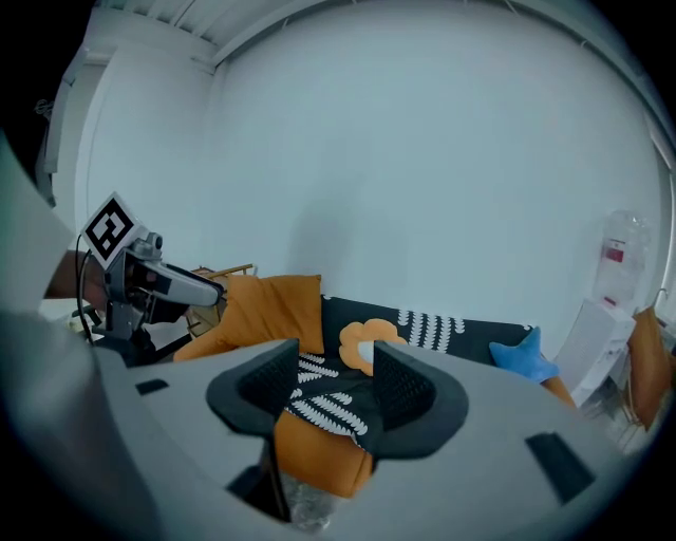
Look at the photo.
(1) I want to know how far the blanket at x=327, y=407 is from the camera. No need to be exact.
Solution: 47 centimetres
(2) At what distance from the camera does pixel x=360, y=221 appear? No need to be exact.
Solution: 71 centimetres
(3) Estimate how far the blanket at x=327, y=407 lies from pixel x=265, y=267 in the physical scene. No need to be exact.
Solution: 84 centimetres
